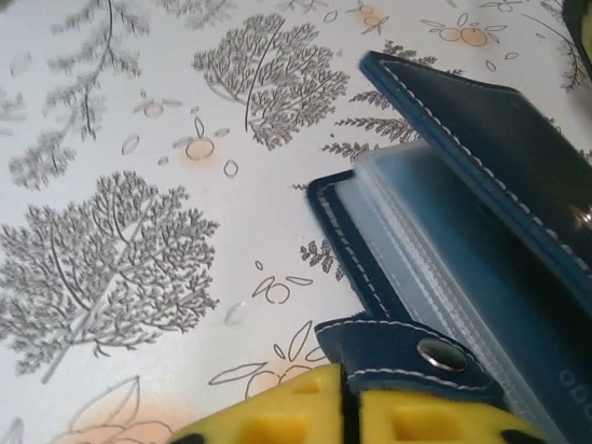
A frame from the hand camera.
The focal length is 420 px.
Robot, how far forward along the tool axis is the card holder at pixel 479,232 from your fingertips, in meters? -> Roughly 0.026 m.
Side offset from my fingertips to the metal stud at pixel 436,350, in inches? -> It's 0.6 in right.
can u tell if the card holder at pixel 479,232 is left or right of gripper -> For the card holder at pixel 479,232, it's right.
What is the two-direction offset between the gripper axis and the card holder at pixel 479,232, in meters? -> Move 0.033 m right and 0.025 m up.
